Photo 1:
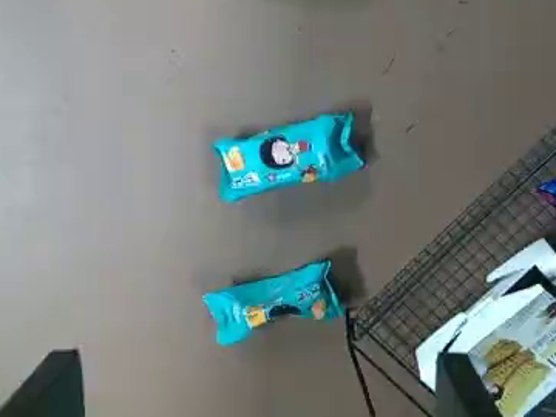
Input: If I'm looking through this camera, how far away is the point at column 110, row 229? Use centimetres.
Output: 57.9cm
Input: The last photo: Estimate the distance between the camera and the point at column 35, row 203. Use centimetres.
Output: 58.0cm
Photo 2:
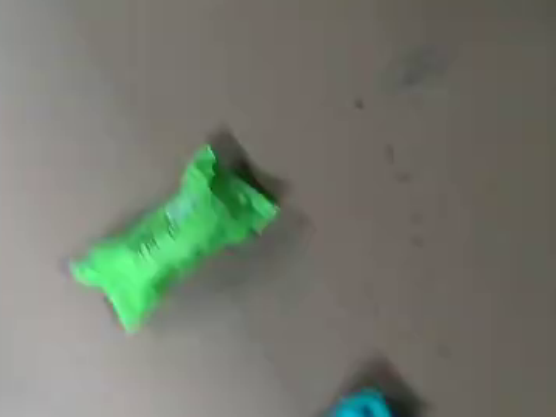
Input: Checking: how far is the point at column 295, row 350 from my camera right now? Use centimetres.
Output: 39.9cm
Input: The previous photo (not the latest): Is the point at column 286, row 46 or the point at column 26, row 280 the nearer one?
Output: the point at column 286, row 46
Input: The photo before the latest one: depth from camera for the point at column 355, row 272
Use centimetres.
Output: 56.5cm
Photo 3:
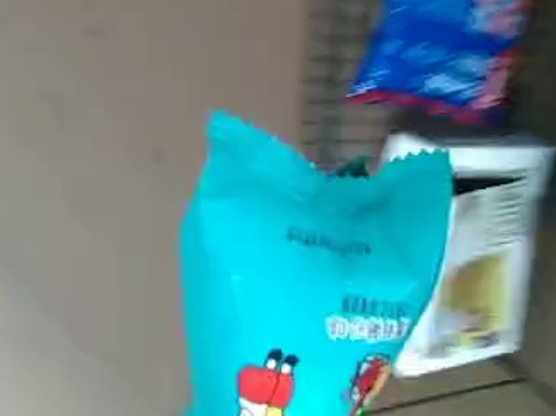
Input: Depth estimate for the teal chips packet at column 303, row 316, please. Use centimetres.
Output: 10.8cm
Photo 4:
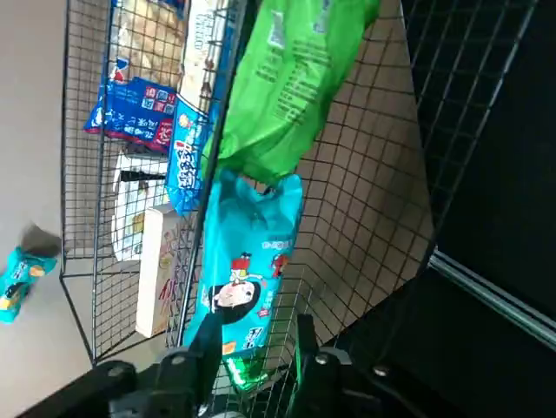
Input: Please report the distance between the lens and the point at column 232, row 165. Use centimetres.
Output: 17.1cm
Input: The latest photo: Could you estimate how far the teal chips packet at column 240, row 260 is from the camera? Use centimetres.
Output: 17.9cm
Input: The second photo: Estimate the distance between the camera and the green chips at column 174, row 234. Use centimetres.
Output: 34.7cm
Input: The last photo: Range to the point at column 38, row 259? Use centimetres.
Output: 47.1cm
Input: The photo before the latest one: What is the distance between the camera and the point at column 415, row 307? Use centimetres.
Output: 11.3cm
